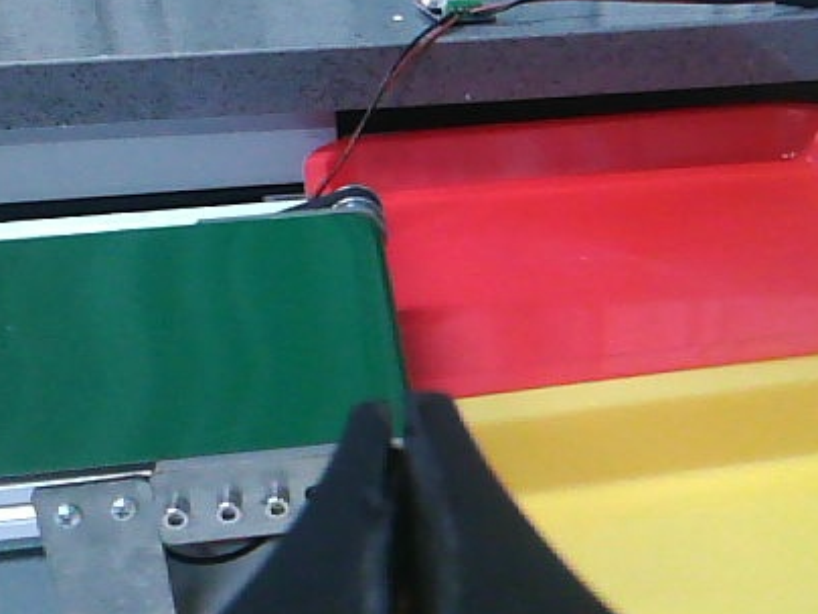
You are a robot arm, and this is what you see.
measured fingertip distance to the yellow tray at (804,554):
27.1 cm
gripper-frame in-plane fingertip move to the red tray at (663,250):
13.6 cm right / 13.6 cm down
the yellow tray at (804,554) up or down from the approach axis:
down
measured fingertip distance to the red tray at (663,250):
43.2 cm
